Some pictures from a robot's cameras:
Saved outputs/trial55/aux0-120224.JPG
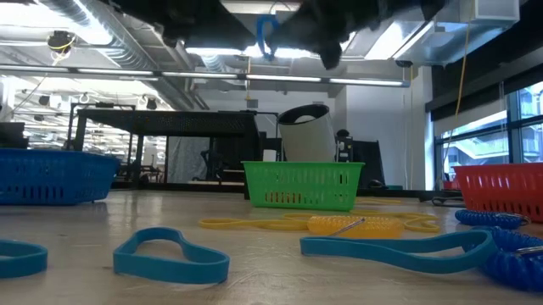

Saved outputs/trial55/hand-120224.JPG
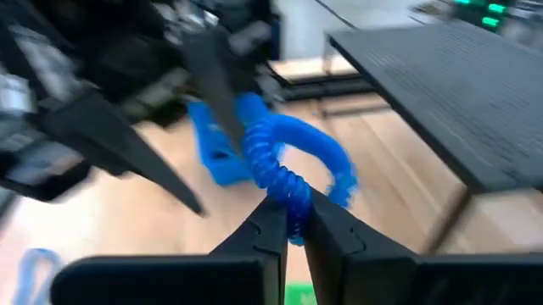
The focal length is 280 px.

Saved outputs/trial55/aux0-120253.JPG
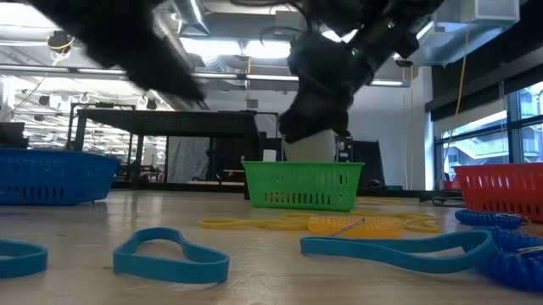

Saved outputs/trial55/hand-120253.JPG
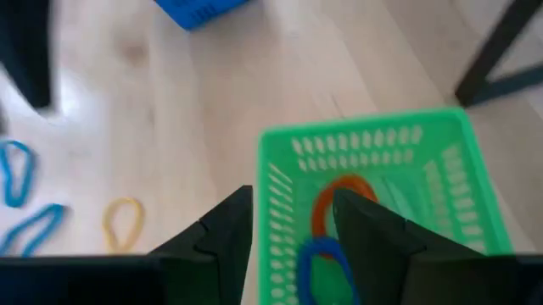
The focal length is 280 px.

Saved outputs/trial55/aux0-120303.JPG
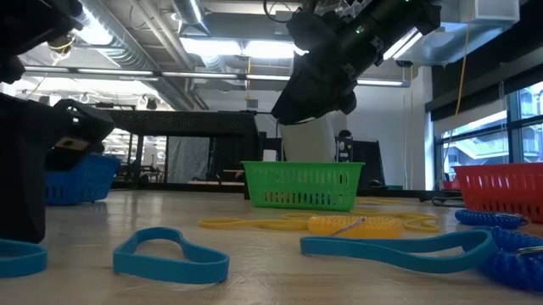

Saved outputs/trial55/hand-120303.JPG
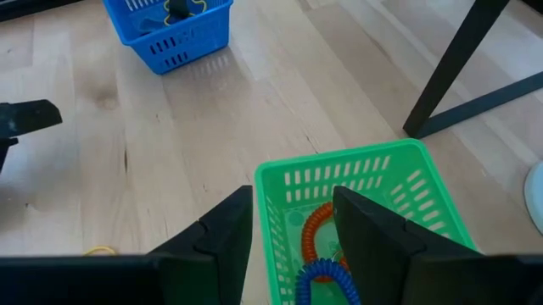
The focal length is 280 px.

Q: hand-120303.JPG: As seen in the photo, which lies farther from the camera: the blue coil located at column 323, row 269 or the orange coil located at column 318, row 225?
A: The orange coil
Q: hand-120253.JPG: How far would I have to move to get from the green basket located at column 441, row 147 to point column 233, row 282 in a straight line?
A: 141 mm
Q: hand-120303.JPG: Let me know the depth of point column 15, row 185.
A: 251 mm
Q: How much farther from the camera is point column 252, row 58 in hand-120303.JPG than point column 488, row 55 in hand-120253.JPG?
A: 153 mm
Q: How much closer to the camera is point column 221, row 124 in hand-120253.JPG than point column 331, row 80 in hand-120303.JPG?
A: 45 mm
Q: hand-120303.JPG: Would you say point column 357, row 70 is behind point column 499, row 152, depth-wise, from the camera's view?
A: Yes
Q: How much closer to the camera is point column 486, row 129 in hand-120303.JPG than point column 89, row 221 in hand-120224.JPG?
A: 110 mm
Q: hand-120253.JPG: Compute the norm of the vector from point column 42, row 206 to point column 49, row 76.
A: 166 mm
